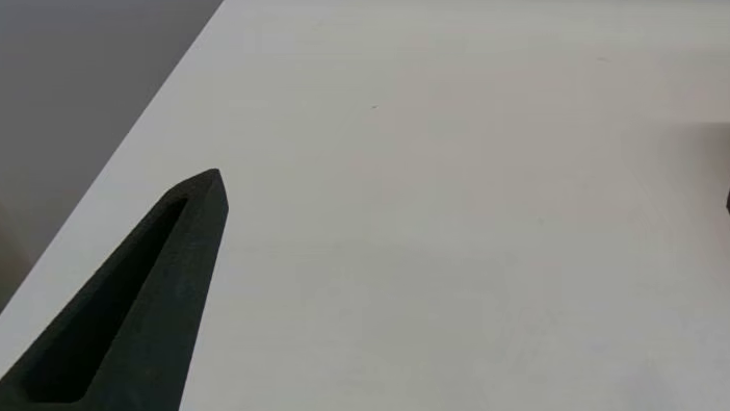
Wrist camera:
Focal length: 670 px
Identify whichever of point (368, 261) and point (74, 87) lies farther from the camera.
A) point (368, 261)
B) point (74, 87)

B

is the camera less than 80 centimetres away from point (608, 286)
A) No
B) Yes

B

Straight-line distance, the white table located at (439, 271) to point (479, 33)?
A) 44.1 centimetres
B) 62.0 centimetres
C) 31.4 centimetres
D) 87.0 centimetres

C

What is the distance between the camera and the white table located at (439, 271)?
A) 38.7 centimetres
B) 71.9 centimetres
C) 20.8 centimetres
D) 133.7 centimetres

A

